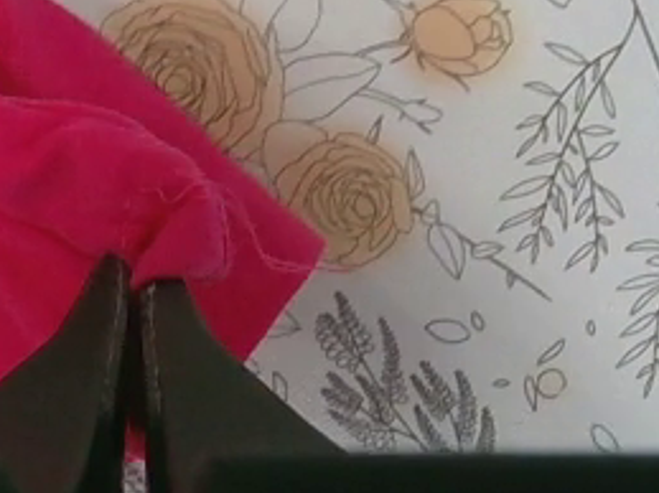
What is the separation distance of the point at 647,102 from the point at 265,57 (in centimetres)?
7.5

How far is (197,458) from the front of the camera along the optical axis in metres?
0.08

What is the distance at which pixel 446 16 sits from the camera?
0.20 m

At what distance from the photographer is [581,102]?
20.7 cm

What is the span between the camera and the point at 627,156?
0.689 ft

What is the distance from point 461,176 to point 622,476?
0.17 metres

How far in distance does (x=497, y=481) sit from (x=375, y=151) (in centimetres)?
17.2

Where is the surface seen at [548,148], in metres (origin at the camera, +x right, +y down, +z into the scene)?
(0.042, -0.020, 0.208)

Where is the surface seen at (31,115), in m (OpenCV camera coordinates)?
(-0.047, -0.021, 0.154)

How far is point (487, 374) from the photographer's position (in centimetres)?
21.7

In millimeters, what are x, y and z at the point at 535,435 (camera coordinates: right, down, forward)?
(41, 38, 221)

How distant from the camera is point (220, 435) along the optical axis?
0.273 feet

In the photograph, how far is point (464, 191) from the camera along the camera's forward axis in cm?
20.9

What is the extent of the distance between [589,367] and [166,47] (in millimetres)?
108

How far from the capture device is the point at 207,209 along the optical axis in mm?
150

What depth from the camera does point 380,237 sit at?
20.9 centimetres

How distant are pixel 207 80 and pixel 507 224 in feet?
0.22

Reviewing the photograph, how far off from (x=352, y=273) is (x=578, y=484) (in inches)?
6.86
